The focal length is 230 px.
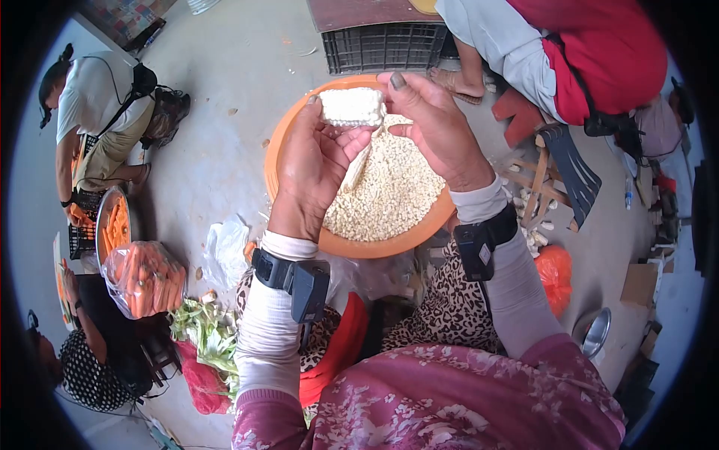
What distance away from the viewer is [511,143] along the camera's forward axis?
0.712 metres

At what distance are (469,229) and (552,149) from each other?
46.4cm

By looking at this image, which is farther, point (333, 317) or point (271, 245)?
point (333, 317)

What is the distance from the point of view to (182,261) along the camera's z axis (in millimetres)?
716

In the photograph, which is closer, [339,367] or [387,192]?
[339,367]

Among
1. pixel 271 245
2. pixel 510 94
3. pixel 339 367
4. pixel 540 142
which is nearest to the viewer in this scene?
pixel 271 245

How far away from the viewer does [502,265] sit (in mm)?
228

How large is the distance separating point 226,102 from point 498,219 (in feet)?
3.521

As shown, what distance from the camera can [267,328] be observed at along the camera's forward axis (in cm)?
22.3

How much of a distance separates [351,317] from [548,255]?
29.93 inches

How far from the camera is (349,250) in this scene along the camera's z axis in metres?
0.576

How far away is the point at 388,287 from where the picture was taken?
0.613m

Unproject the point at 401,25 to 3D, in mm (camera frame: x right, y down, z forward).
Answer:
(131, -629, 541)

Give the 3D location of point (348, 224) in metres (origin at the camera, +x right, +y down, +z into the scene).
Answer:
(-0.033, 0.014, 0.613)

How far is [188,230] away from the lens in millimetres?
744

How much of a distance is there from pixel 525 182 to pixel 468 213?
0.558m

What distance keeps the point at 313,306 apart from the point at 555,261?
0.862m

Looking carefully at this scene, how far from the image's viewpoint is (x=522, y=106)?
55.9 cm

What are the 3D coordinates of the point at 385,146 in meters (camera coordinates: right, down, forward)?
(0.072, -0.209, 0.639)

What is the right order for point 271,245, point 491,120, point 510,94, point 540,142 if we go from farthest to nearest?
point 491,120 → point 510,94 → point 540,142 → point 271,245

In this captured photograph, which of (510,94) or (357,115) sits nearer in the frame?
(357,115)

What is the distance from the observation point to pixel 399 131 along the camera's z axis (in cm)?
26.6

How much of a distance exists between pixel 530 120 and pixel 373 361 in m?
0.802
